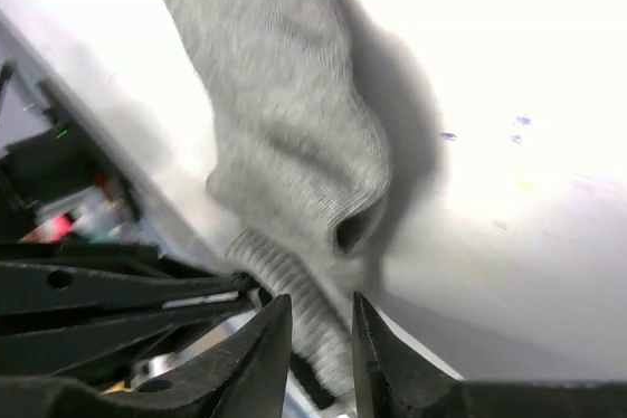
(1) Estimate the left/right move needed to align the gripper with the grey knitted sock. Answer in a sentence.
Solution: That's 6 mm to the left.
